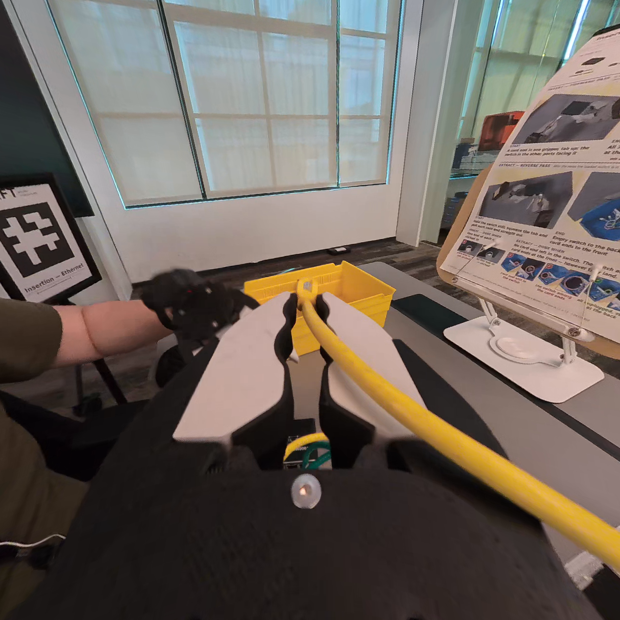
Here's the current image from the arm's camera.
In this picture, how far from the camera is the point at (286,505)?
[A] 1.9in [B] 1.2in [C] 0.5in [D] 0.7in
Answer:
A
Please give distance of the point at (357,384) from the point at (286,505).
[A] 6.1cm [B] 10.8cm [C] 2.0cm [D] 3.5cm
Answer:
D
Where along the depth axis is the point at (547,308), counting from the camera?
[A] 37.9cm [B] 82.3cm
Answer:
A
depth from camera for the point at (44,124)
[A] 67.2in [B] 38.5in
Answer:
B
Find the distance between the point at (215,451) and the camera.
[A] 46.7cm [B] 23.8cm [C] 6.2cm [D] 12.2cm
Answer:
C
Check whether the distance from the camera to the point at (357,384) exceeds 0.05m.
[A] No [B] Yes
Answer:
B
